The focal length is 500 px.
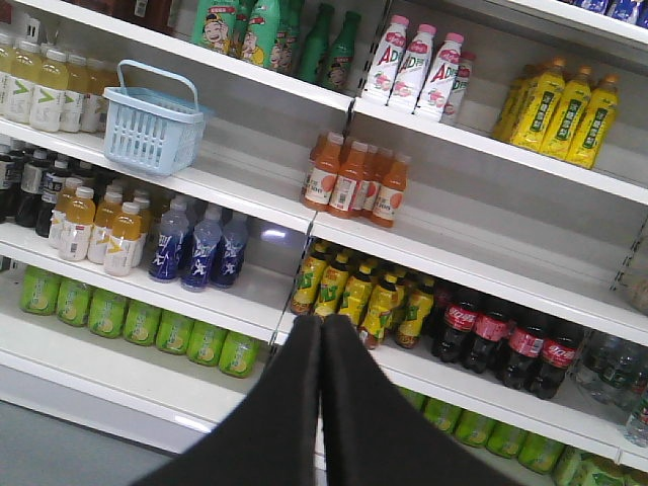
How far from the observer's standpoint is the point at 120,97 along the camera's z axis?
3.437ft

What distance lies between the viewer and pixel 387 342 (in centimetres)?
135.2

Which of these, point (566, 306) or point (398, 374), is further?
point (398, 374)

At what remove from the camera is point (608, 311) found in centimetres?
119.5

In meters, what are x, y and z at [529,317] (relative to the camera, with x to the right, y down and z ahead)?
(0.545, 0.236, 1.330)

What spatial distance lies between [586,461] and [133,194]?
4.520 feet

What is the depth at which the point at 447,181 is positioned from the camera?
1449mm

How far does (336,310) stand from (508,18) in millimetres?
819

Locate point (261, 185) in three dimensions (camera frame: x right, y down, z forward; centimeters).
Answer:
(-16.3, -11.3, 134.3)

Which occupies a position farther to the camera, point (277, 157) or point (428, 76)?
point (277, 157)

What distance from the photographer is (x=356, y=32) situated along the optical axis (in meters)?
1.327

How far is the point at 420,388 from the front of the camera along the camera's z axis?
4.027 ft

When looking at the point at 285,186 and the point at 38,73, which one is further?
the point at 285,186

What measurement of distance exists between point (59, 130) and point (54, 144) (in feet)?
0.256

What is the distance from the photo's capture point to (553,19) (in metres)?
1.075

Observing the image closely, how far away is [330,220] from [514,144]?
0.463m

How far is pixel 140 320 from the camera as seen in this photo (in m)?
1.411

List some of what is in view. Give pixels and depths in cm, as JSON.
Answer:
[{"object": "basket", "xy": [151, 132], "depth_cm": 107.9}, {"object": "coke bottles", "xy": [523, 349], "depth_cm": 130.5}]
